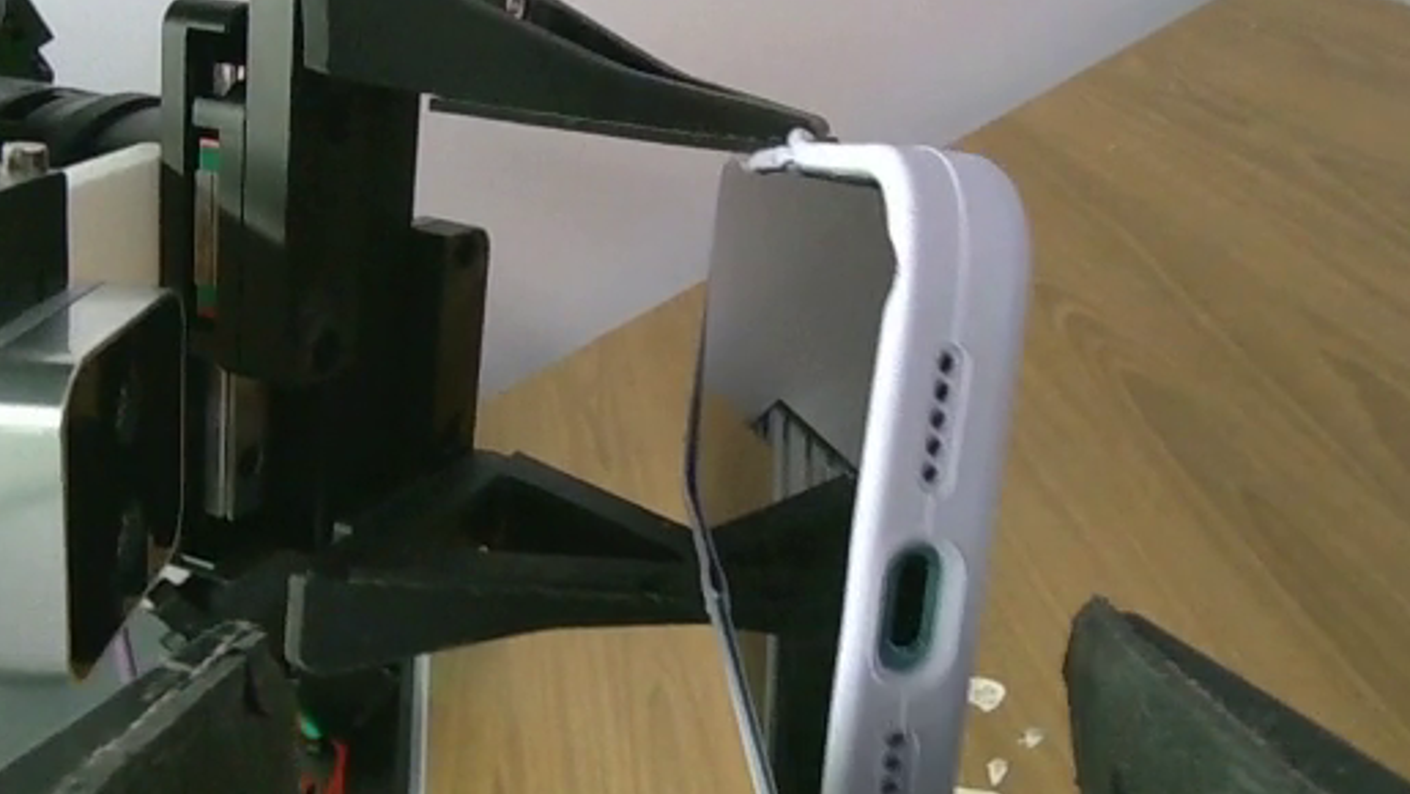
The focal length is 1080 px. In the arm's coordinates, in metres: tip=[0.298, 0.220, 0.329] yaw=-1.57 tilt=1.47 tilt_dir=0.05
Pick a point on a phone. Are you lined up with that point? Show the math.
Phone: pixel (872, 266)
Where the gripper would land if it went straight down: (762, 787)
Offset right in the image: about 0.028 m
Offset up in the image: about 0.019 m
Image right, in the arm's axes = (cos(yaw), sin(yaw)) = (cos(-1.57), sin(-1.57)) = (0.001, -1.000)
Image up, in the arm's axes = (-sin(yaw), cos(yaw)) = (1.000, 0.001)
Move = offset right * image right + offset up * image up = 0.028 * (0.001, -1.000) + 0.019 * (1.000, 0.001) = (0.019, -0.028) m
New position = tip + move = (0.298, 0.220) + (0.019, -0.028) = (0.317, 0.192) m
Length of the move = sqrt(0.019^2 + (-0.028)^2) = 0.034 m
Lined up (within 0.02 m)? 0.034 >= 0.02, so no
